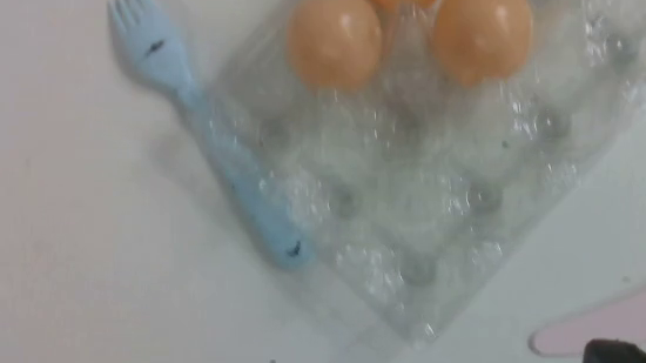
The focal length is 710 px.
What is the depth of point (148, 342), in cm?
37.6
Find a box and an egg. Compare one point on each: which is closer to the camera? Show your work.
Box: at (470, 187), depth: about 36.0 cm
Egg: at (335, 38), depth: about 32.7 cm
Comparison: 32.7 < 36.0
Closer: egg
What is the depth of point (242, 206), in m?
0.373
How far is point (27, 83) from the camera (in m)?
0.388
